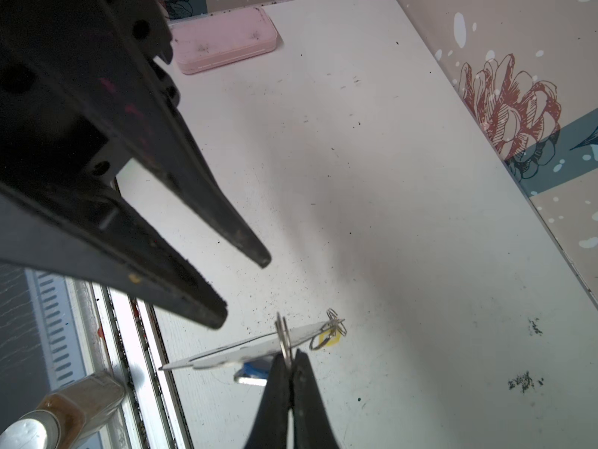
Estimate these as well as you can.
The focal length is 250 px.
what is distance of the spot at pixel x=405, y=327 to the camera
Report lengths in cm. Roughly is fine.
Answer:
~42 cm
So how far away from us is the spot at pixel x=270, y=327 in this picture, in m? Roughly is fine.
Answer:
~0.38 m
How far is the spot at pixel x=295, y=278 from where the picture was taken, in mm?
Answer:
~405 mm
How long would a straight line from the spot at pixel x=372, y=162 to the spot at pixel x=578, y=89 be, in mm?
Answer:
~353 mm
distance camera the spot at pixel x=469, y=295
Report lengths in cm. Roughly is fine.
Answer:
~45 cm
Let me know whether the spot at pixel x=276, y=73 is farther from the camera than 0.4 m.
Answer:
yes
